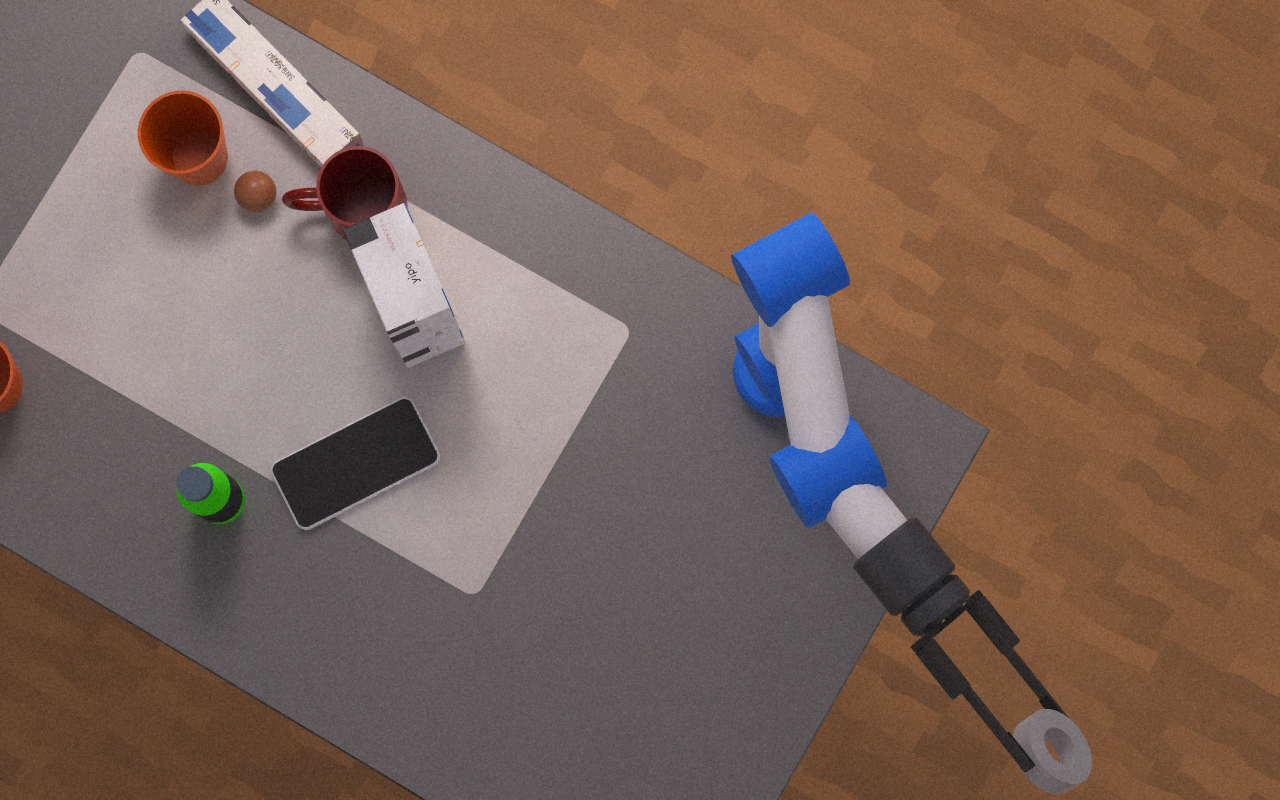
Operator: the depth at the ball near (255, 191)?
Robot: 7.3 feet.
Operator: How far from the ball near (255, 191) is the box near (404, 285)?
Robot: 0.8 feet.
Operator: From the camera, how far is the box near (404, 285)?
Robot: 6.8 feet.
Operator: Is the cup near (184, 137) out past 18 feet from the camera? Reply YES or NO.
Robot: NO.
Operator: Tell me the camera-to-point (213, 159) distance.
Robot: 7.2 feet.
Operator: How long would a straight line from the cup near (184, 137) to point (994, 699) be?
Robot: 3.9 feet.
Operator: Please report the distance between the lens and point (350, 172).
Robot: 7.4 feet.
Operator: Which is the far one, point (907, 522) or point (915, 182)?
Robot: Point (915, 182).
